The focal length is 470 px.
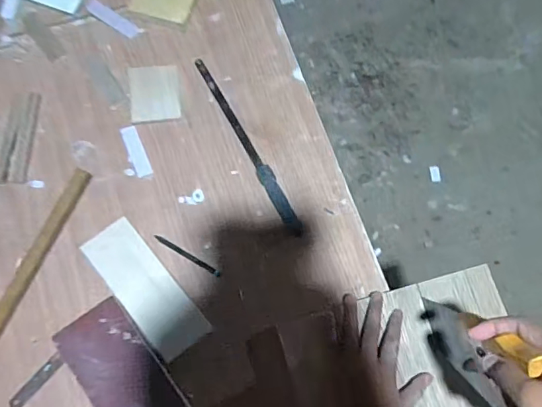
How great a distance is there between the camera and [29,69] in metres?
0.699

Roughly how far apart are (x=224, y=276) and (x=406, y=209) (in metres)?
0.928

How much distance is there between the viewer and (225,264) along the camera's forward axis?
0.616m

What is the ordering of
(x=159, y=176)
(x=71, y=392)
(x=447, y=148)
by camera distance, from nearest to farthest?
(x=71, y=392), (x=159, y=176), (x=447, y=148)

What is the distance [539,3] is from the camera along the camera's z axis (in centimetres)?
159.4

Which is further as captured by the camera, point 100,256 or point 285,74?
point 285,74

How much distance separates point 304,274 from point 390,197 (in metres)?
0.872

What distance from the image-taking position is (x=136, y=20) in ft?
2.387

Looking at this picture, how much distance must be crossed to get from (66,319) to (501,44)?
5.117ft

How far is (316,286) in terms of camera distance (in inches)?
24.01

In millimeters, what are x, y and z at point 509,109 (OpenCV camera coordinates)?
(763, -295, 1520)

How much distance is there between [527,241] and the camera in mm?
1375

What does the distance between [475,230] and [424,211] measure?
15.8 centimetres

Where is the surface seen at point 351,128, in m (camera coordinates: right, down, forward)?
(0.250, -0.229, 1.486)

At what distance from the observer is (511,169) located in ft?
4.759

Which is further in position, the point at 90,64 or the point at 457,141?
the point at 457,141

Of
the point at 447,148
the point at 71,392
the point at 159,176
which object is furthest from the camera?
the point at 447,148

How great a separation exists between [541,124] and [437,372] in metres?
1.253

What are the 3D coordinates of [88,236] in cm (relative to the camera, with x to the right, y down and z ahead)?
(-24.5, 4.6, 62.9)

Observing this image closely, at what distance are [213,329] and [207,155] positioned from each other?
0.243 metres

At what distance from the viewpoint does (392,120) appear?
1486 mm

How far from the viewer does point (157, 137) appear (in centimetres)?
67.2

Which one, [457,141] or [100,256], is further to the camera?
[457,141]
